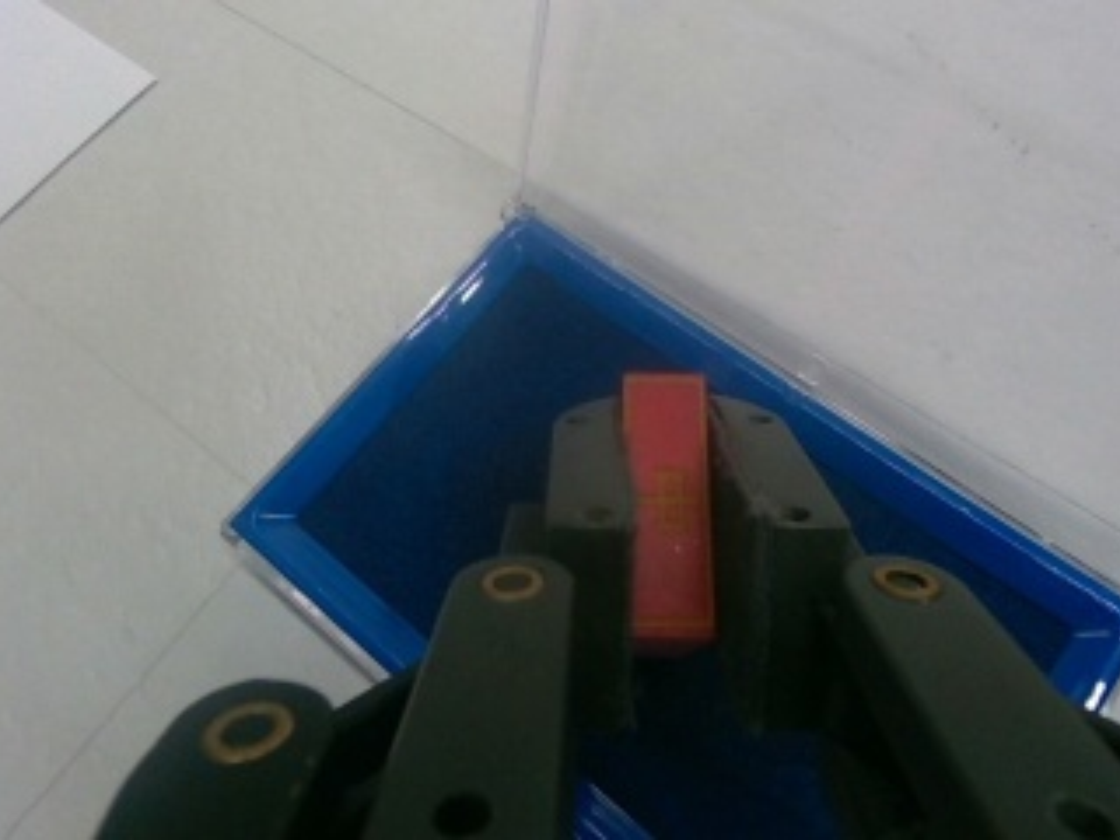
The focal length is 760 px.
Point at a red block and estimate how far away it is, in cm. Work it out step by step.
Location: (663, 397)
Edges: (663, 374), (673, 651)
Apparent size = √((673 - 663)² + (651 - 374)²) = 277 px
Real size ≈ 3.8 cm
Distance = focal length × real size / apparent size = 760 × 3.8 / 277 = 10.4 cm
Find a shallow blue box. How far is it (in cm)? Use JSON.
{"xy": [376, 512], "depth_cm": 13.6}
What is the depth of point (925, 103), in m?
0.178
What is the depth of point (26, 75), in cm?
20.2
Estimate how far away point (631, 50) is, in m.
0.190
